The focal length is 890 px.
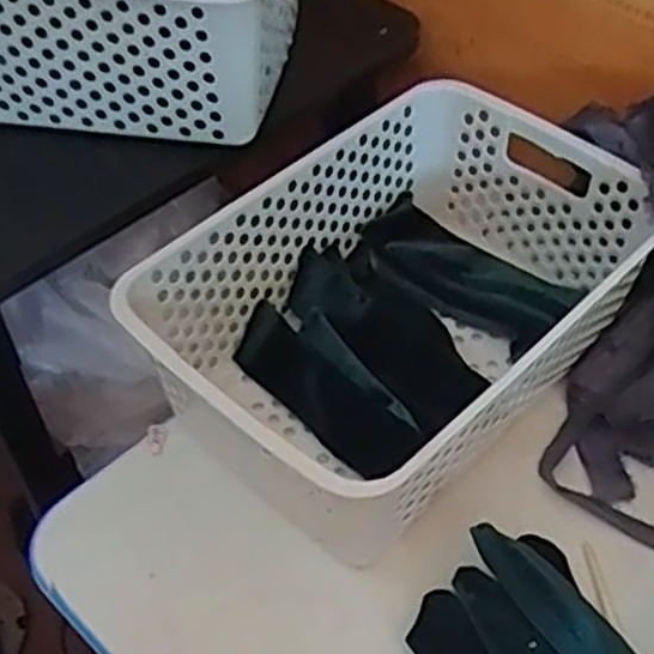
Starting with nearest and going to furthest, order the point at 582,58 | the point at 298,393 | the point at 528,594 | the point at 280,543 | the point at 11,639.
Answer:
1. the point at 528,594
2. the point at 280,543
3. the point at 298,393
4. the point at 582,58
5. the point at 11,639

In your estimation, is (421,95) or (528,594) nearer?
(528,594)

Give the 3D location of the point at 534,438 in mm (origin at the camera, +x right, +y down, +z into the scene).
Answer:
(133, 72, 560)

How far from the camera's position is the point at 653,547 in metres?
0.512

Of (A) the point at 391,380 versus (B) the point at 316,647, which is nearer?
(B) the point at 316,647

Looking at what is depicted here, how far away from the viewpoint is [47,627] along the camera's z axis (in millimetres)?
1095

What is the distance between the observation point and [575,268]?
64.4 centimetres

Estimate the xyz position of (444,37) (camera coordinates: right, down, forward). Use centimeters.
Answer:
(9.9, -24.0, 75.6)

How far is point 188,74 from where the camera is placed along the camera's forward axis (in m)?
0.576

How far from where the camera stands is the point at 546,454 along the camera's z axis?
0.551 metres

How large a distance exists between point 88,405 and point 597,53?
44.2 centimetres

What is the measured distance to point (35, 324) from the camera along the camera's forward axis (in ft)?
1.981

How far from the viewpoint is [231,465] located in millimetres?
549

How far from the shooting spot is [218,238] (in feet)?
1.818

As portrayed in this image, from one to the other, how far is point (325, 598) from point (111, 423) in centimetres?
23.6

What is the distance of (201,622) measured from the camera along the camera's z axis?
49.6 cm

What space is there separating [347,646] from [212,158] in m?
0.337

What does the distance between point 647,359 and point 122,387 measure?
0.357 m

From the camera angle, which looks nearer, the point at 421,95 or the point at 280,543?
the point at 280,543

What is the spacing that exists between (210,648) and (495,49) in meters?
0.511

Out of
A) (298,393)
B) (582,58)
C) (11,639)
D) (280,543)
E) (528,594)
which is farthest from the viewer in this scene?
(11,639)

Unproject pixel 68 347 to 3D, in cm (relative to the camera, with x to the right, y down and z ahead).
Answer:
(-17.6, 1.5, 60.8)

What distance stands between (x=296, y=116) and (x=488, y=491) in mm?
317
